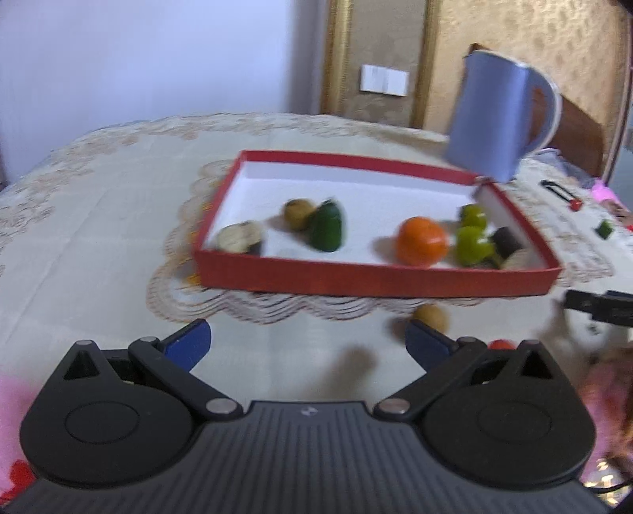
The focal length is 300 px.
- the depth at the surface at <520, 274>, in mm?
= 186
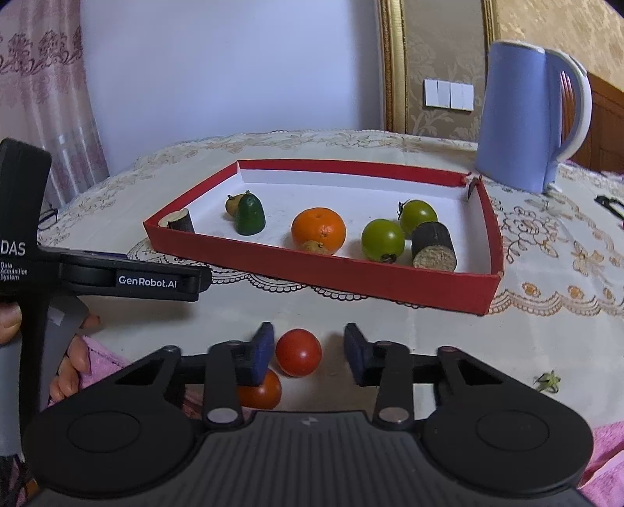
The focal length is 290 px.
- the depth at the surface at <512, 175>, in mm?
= 340
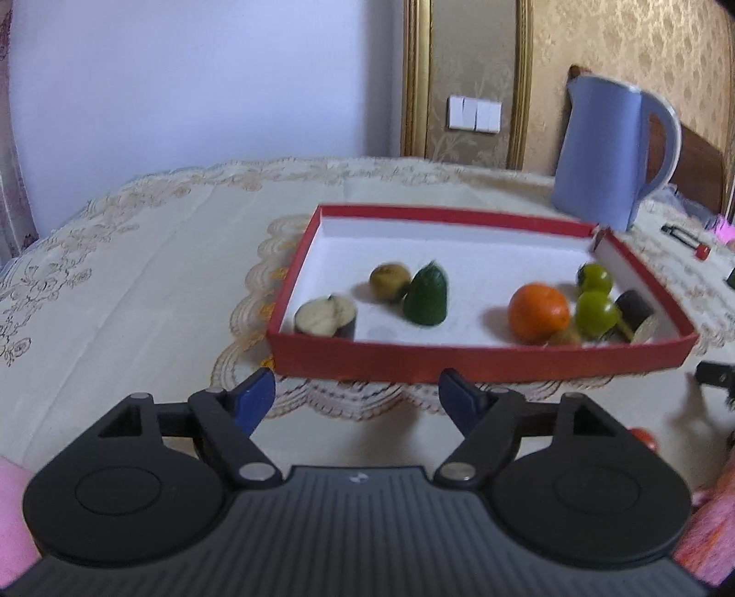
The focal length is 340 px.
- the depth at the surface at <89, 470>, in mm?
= 47
